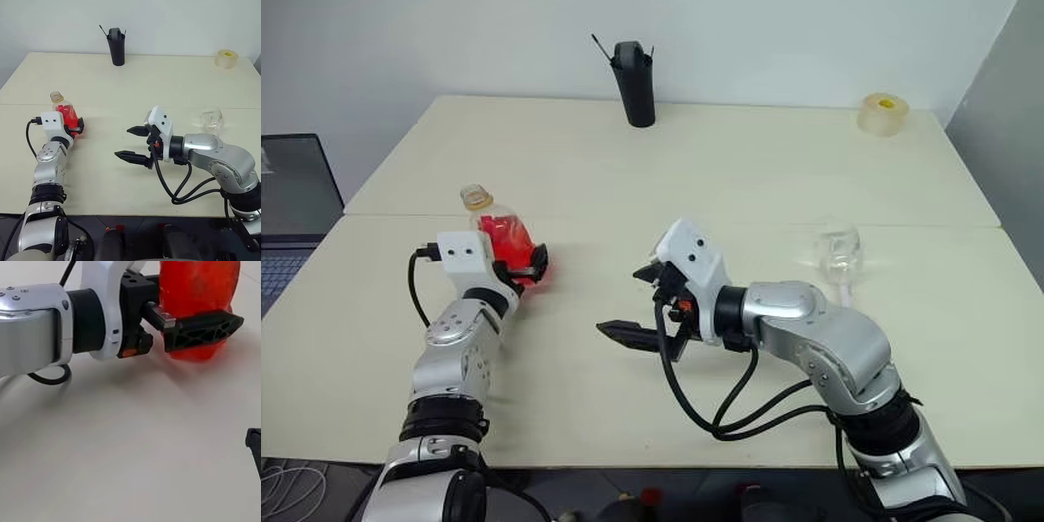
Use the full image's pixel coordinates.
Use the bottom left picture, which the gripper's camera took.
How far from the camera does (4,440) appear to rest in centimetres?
30.8

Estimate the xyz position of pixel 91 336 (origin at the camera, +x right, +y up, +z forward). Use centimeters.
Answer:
(-2.9, 4.1, 27.9)

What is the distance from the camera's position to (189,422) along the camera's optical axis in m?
0.314

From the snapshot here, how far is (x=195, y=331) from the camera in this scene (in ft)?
0.984

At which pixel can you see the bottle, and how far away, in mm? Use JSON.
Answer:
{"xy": [198, 265], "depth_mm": 295}

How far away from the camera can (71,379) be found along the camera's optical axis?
359mm

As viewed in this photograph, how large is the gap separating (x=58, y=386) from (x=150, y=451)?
11.4 cm

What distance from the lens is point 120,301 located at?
280 millimetres

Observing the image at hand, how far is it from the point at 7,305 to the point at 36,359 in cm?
4.5

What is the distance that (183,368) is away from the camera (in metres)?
0.363

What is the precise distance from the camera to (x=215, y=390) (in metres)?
0.339

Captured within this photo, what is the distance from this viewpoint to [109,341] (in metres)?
0.281

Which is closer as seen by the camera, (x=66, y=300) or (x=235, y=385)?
(x=66, y=300)

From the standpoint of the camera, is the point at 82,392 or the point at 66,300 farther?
the point at 82,392

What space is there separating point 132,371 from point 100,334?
89 millimetres

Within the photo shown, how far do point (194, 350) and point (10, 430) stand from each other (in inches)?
6.86

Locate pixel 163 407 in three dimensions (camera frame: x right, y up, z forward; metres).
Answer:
(0.028, -0.015, 0.328)
